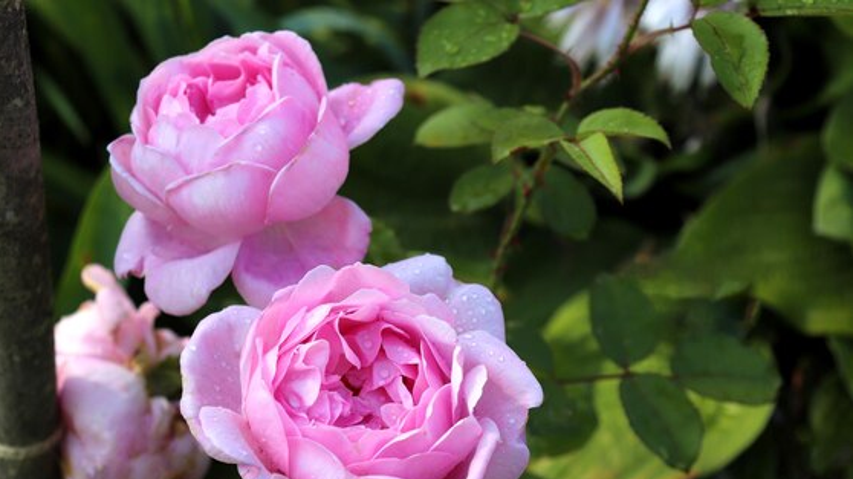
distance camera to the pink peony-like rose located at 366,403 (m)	0.51
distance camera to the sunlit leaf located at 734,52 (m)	0.55
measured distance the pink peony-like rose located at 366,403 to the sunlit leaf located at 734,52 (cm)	15
